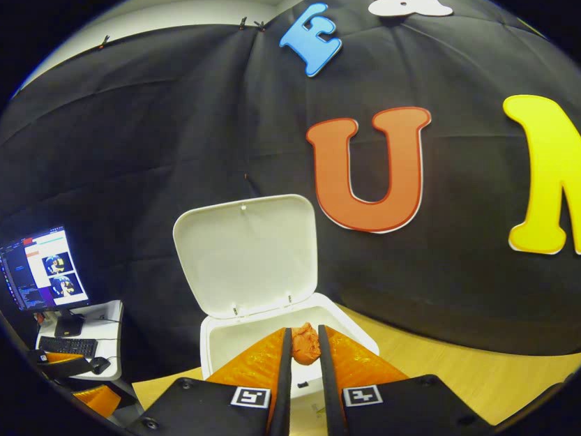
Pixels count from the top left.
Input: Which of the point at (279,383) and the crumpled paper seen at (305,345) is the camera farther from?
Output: crumpled paper seen at (305,345)
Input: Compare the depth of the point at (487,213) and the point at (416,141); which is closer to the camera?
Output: point at (487,213)
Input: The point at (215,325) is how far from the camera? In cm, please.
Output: 29.2
